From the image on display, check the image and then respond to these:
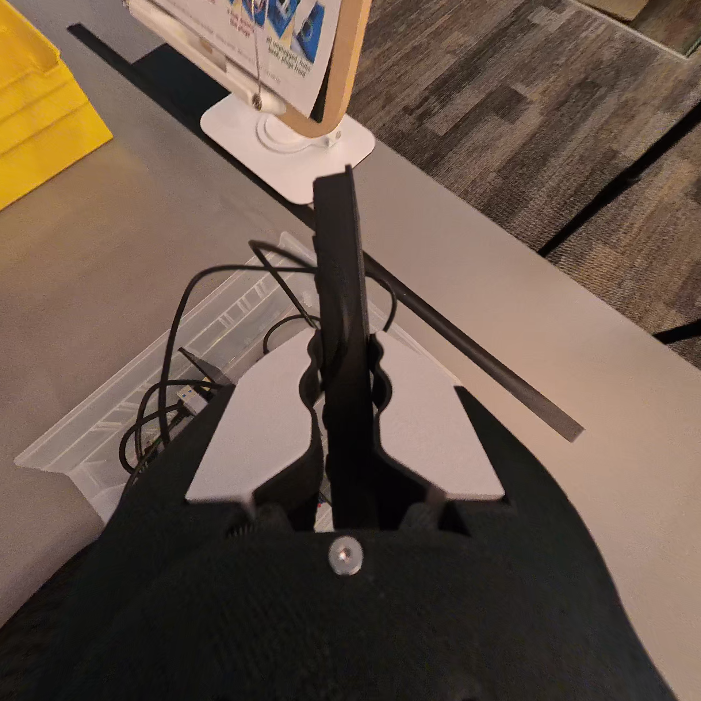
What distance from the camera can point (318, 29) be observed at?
8.52 inches

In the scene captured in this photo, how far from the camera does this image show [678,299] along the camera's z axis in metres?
1.17

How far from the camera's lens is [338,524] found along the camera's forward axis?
0.430 ft

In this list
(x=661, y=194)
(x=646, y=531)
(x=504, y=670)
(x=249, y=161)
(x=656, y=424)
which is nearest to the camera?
(x=504, y=670)

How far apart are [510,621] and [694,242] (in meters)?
1.93

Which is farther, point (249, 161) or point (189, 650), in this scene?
point (249, 161)

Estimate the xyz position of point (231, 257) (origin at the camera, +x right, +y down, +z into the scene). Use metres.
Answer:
(-0.154, -0.121, 0.382)

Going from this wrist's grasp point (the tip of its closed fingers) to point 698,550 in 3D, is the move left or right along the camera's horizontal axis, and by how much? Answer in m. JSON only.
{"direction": "right", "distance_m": 0.365}

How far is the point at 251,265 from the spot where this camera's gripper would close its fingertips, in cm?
18.8

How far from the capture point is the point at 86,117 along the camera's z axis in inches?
15.20

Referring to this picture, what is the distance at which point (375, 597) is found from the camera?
4.5cm

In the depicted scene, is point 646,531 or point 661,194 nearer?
point 646,531

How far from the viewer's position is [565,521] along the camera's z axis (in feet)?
0.19

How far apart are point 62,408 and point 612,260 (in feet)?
5.61

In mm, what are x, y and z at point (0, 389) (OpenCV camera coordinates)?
(-394, 44, 331)

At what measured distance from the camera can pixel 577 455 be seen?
0.33 meters

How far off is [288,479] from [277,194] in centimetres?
43.1

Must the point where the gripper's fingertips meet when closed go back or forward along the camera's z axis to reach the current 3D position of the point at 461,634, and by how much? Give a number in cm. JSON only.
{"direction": "back", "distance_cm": 10.4}

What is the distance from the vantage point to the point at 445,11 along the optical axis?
161.5 cm

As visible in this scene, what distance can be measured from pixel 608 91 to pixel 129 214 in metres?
2.22

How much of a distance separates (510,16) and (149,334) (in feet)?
8.13

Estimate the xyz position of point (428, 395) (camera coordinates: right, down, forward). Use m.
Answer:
(0.024, 0.014, 0.091)

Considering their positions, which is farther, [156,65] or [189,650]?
[156,65]

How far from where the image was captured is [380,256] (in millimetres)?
387

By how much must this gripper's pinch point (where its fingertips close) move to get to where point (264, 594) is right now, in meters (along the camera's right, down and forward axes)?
(-0.012, 0.044, -0.100)

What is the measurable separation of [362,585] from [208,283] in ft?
1.28

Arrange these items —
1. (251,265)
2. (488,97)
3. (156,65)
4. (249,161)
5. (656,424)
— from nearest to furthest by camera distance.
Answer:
1. (251,265)
2. (656,424)
3. (249,161)
4. (156,65)
5. (488,97)
